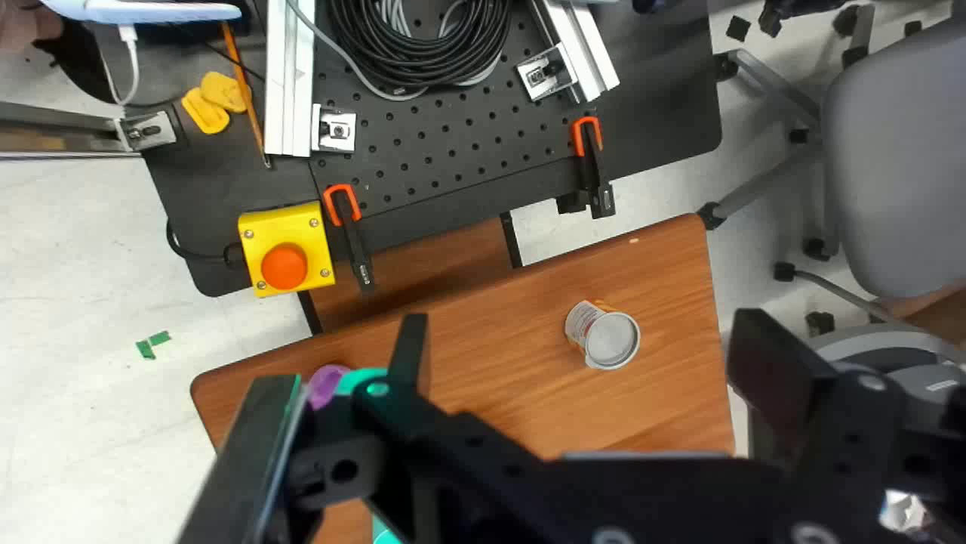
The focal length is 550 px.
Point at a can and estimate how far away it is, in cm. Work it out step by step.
Location: (604, 335)
Edges: (563, 326), (638, 349)
Apparent span = sqrt((638 - 563)**2 + (349 - 326)**2) = 78 px
Actual span ~ 8.6 cm
Depth = focal length * actual span / apparent span = 550 * 8.6 / 78 = 60.6 cm
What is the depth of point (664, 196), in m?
1.395
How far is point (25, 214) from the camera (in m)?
1.101
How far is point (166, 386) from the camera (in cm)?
123.7
